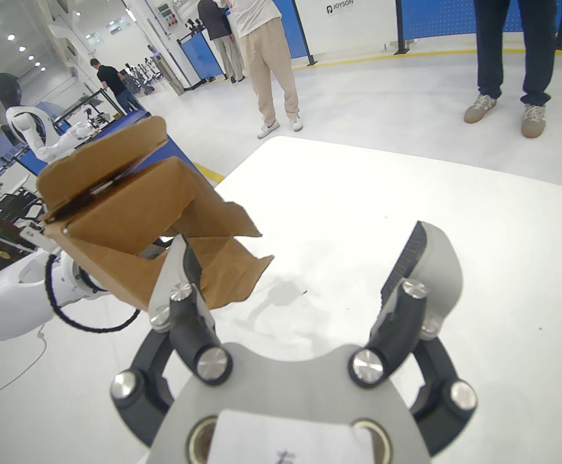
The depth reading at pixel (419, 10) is 6.7 ft.
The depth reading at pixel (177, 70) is 15.0 ft.
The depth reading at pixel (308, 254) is 1.3 ft.
